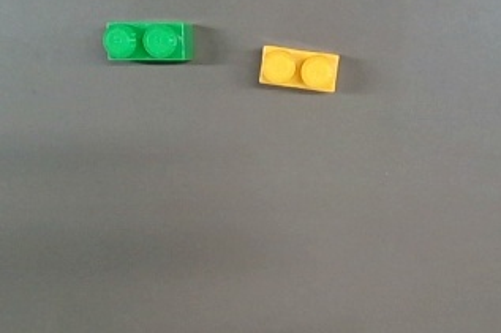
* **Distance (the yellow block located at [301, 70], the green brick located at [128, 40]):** 13.7 centimetres
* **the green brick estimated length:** 6.9 centimetres
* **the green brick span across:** 3.2 centimetres
